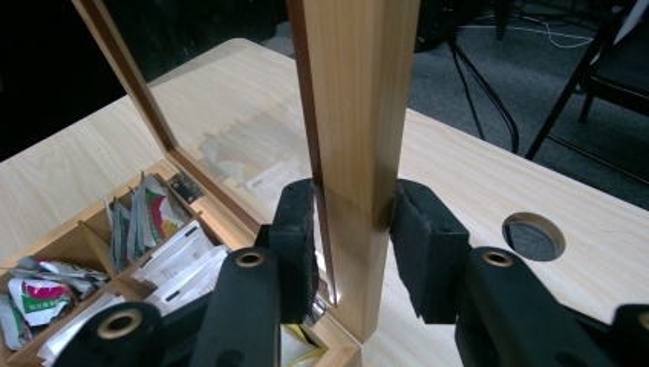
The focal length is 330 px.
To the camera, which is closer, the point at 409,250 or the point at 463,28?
the point at 409,250

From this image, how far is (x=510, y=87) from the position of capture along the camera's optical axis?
1387 millimetres

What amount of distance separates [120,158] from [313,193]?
0.405 metres

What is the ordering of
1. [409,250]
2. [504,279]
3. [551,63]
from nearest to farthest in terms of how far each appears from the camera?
[504,279], [409,250], [551,63]

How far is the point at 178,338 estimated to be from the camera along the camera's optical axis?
0.064 meters

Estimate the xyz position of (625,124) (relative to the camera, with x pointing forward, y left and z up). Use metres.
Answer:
(1.167, -1.065, 0.207)

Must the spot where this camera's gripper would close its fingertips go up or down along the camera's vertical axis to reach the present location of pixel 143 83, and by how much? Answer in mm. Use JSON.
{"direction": "up", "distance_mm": 78}

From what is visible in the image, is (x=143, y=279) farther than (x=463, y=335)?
Yes

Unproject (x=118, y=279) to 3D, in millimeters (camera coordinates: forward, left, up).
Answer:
(223, 138, -65)

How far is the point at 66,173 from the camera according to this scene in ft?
1.342

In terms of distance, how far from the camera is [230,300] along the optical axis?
5.8cm

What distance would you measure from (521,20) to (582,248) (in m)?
1.871

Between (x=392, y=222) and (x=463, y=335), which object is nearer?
(x=463, y=335)

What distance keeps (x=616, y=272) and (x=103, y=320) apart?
344mm

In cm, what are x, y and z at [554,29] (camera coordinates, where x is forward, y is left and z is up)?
(161.6, -113.1, 75.2)

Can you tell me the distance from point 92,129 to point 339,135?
1.657 ft

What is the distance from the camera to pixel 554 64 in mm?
1445

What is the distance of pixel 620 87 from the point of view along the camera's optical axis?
734mm

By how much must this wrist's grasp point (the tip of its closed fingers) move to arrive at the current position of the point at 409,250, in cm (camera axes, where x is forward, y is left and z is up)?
(-2.6, -1.4, -1.1)

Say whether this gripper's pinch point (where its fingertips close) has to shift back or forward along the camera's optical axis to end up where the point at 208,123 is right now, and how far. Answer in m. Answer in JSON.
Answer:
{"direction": "forward", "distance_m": 0.097}

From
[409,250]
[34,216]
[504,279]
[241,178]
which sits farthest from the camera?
[34,216]

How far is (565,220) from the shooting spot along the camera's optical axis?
297mm

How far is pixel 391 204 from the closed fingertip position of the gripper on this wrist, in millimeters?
16

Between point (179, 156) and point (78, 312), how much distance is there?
129 mm

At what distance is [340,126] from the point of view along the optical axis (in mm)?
80

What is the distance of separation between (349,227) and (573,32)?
203.3 cm

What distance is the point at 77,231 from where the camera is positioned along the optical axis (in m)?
0.258
